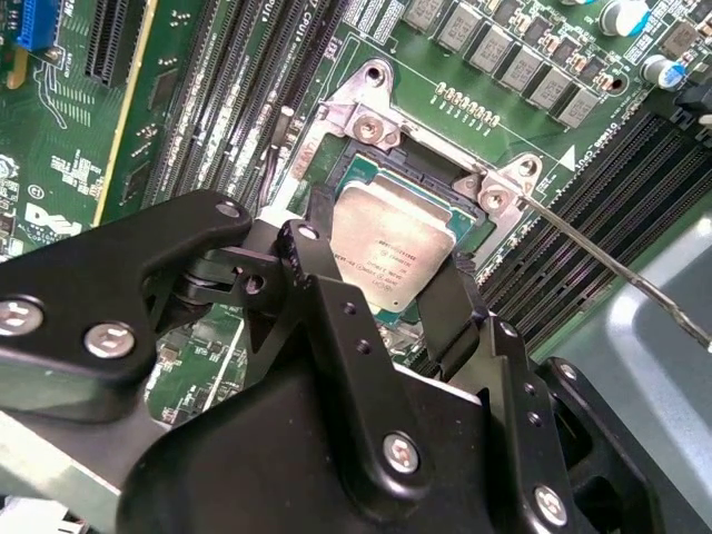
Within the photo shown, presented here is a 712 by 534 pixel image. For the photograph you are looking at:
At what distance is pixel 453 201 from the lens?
0.14 meters

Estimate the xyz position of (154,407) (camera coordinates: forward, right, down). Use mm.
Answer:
(211, -97, 69)

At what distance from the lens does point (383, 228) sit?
0.14 m

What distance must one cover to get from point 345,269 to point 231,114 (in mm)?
61

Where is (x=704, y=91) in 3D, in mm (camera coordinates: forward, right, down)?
(111, 89, -44)

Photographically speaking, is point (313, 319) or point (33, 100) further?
point (33, 100)

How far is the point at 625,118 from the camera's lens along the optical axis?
0.429ft

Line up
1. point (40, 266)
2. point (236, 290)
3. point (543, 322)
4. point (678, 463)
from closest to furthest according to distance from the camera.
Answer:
point (40, 266) < point (236, 290) < point (678, 463) < point (543, 322)

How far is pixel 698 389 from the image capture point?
131 millimetres

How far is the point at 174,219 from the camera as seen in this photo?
93 mm

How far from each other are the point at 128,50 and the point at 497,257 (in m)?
0.13

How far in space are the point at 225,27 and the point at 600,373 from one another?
0.17 metres

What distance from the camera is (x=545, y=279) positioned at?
161 mm

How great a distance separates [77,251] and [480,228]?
11.9 cm

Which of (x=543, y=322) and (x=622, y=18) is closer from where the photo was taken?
(x=622, y=18)

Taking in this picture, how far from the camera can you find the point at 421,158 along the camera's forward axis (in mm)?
139

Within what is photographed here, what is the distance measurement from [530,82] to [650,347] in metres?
0.10

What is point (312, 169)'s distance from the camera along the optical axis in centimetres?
14.1

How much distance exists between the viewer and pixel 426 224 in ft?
0.46

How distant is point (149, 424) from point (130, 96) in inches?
2.90

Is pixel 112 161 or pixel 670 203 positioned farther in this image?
pixel 670 203

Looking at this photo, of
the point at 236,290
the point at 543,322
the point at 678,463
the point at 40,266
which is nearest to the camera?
the point at 40,266

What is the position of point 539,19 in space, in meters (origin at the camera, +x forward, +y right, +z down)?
(0.116, 0.049, -0.065)
